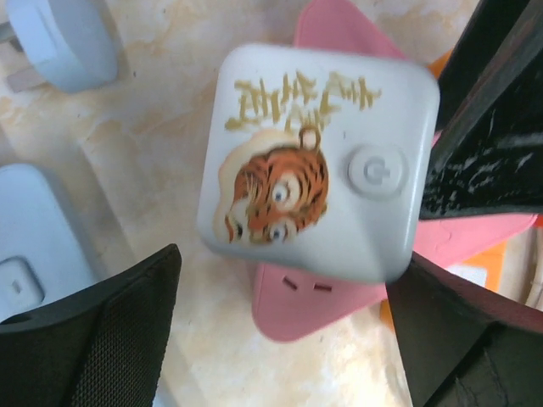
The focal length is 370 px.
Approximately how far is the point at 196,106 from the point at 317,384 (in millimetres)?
163

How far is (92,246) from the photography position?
0.523 ft

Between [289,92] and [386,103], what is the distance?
23mm

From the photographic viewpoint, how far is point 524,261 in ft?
0.809

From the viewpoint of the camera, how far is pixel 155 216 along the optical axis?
167 mm

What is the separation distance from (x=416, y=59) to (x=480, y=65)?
9.2cm

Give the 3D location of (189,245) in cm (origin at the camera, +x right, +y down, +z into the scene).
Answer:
(-3.8, 2.0, 17.4)

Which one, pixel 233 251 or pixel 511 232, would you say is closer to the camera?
pixel 233 251

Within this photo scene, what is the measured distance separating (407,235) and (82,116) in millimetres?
136

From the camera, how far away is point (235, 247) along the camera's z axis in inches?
3.72

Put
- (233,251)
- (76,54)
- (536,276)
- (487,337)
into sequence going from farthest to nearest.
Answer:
(536,276) > (76,54) > (233,251) > (487,337)

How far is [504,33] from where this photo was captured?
11.5 centimetres

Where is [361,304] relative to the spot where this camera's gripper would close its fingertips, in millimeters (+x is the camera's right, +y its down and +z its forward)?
(34, 25, 9)

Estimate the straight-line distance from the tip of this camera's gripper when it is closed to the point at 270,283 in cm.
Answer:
1.7

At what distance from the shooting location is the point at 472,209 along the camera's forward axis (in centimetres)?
10.4

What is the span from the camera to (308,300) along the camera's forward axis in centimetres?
15.6

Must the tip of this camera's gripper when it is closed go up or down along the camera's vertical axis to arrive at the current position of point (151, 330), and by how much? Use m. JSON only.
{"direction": "down", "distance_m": 0.021}

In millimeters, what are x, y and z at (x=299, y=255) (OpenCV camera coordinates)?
(7, 13, 92)

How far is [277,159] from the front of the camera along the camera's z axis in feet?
0.297

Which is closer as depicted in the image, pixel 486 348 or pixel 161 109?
pixel 486 348

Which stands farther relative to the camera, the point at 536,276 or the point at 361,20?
the point at 536,276

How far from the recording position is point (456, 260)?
0.156 metres

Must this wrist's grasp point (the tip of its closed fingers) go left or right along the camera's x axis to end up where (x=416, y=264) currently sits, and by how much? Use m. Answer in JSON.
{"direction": "right", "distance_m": 0.042}

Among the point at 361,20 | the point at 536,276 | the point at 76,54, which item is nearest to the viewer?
the point at 76,54

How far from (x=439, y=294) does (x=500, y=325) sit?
2.7cm

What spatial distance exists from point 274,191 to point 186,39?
4.29 inches

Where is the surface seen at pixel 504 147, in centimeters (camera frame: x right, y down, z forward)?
(5.6, -1.4, 8.6)
